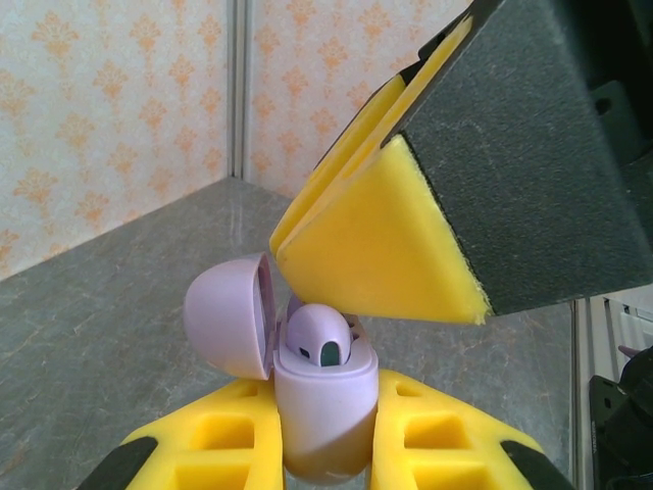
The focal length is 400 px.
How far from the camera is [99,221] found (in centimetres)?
66.6

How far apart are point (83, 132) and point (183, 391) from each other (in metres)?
0.417

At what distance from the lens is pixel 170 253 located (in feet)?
2.059

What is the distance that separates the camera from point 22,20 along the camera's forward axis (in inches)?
18.89

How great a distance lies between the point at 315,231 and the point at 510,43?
44mm

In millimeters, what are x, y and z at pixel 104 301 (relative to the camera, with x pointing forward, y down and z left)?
(524, 73, 285)

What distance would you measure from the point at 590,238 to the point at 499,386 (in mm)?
486

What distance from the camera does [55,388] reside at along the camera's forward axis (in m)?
0.411

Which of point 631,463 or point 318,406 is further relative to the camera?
point 631,463

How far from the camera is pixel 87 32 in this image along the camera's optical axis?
546 millimetres

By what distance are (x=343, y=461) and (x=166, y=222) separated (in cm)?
69.5

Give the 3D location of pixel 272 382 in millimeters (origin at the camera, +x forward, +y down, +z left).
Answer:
(79, 27, 10)

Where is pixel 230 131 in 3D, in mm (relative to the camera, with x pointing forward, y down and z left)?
(868, -248, 198)

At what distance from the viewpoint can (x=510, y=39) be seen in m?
0.060

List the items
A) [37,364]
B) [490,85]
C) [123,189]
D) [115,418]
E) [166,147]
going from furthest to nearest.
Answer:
[166,147]
[123,189]
[37,364]
[115,418]
[490,85]

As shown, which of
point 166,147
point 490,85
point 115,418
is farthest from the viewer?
point 166,147

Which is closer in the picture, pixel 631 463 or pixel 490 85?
pixel 490 85

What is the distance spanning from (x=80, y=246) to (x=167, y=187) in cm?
21.2

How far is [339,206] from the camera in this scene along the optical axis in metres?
0.070

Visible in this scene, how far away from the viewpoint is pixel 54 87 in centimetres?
53.5

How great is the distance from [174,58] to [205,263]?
0.367m

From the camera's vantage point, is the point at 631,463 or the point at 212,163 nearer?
the point at 631,463

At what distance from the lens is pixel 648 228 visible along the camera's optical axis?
71mm
